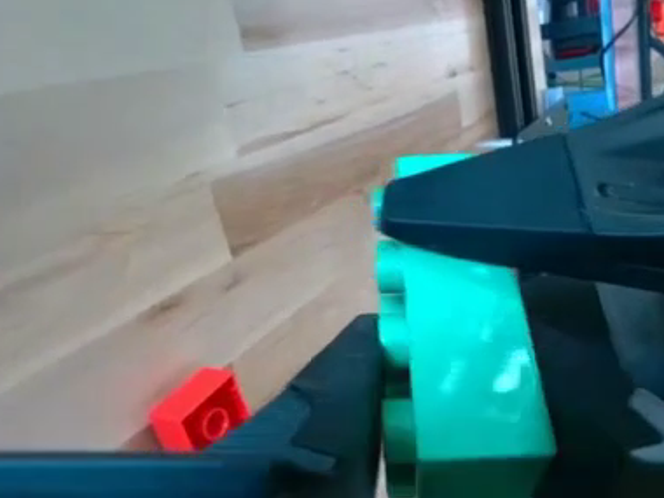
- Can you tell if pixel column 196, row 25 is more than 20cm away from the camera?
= Yes
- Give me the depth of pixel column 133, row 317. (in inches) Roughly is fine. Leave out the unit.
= 9
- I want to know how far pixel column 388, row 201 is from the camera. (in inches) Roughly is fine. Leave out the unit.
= 4
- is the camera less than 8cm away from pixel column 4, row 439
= No
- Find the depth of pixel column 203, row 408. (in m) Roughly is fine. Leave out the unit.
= 0.24
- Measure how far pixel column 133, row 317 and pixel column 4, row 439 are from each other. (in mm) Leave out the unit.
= 59
